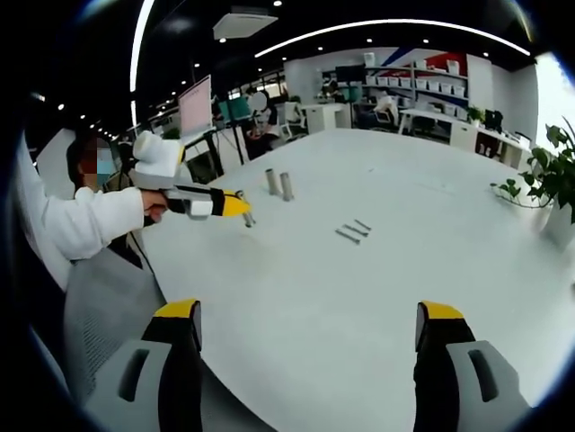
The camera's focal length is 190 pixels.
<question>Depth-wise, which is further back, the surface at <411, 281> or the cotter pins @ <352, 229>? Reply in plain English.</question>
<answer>I think the cotter pins @ <352, 229>.</answer>
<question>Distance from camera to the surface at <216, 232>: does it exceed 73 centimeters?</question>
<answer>nope</answer>
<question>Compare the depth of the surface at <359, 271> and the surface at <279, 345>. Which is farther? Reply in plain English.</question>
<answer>The surface at <359, 271>.</answer>
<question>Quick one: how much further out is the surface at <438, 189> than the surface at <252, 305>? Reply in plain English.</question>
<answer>16.2 centimeters.</answer>
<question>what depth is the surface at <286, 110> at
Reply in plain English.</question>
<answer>287.2 centimeters.</answer>
